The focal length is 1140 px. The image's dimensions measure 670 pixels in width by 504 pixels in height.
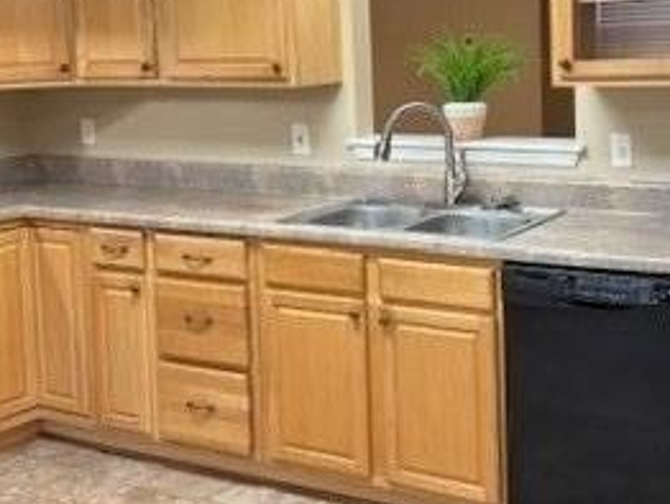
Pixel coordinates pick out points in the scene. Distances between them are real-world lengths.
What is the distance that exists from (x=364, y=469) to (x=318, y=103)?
4.61 feet

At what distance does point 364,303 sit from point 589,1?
1.14 metres

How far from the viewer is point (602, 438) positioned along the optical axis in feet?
10.3

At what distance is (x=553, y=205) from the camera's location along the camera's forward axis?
3784mm

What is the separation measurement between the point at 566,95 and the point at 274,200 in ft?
9.89

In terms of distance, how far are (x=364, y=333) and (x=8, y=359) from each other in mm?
1481

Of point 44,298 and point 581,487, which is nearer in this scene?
point 581,487

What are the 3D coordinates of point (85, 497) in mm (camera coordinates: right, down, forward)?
(-825, 811, 3971)

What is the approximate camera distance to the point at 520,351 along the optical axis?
3.23 m

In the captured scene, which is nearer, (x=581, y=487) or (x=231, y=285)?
(x=581, y=487)

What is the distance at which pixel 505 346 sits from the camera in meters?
3.27

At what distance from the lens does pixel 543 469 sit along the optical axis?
10.7 ft

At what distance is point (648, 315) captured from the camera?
2974mm

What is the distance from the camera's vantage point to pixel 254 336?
3.81 meters

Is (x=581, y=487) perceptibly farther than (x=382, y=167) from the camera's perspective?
No

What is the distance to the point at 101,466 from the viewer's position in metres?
4.24

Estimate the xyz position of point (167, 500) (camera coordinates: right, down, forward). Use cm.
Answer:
(-55, 81, 391)

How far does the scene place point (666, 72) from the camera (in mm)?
3194

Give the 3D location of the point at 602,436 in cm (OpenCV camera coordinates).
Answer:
(73, 50, 313)

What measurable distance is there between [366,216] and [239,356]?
654mm

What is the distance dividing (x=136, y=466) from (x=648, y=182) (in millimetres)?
2062
